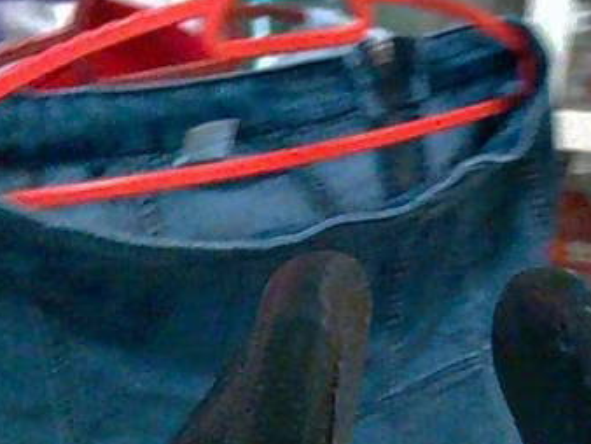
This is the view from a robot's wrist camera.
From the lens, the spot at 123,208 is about 30.1 centimeters away.
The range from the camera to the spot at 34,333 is 30.3 centimeters.
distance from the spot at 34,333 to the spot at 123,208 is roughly 6.2 centimeters
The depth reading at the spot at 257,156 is 32.0 centimeters.
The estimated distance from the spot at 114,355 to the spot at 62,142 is 9.4 centimeters.
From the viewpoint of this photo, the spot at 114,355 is 31.8 centimeters away.
